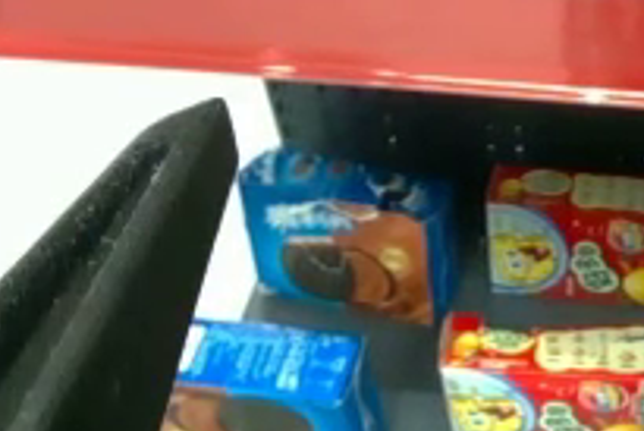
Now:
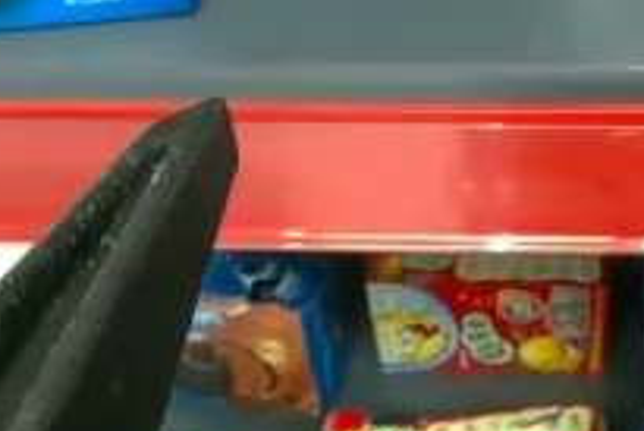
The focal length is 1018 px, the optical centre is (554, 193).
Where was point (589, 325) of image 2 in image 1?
out of view
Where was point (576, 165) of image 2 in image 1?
out of view
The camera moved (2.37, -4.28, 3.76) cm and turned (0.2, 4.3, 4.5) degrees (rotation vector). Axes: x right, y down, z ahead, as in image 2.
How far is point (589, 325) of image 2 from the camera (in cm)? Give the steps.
Same point in image 1: out of view, so can't triangulate
Depth ≈ 65.8 cm
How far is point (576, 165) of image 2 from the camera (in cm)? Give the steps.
Same point in image 1: out of view, so can't triangulate
Depth ≈ 27.8 cm
